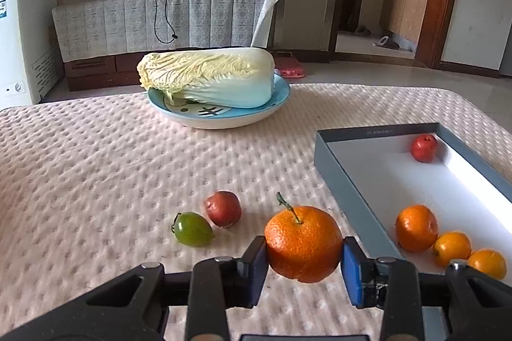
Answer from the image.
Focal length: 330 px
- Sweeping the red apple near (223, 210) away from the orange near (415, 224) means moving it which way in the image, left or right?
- Left
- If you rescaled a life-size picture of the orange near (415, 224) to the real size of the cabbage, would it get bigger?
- Yes
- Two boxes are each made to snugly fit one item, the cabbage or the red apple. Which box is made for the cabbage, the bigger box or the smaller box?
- The bigger box
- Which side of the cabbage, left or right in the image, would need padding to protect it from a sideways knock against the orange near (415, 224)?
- Right
